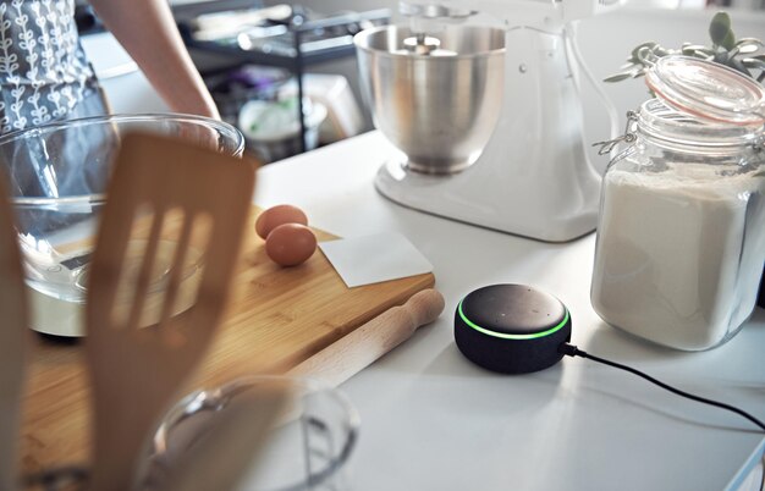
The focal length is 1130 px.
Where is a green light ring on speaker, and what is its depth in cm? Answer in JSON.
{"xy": [512, 336], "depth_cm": 104.3}
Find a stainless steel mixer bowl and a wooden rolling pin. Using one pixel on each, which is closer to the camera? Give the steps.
Stainless steel mixer bowl: at (434, 93), depth ≈ 139.0 cm
Wooden rolling pin: at (372, 340), depth ≈ 106.9 cm
Depths: 106.9 < 139.0
Answer: wooden rolling pin
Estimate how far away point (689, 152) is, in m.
1.06
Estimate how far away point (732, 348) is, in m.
1.10
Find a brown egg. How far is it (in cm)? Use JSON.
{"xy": [279, 219], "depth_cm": 128.7}
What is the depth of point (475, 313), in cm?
107.1
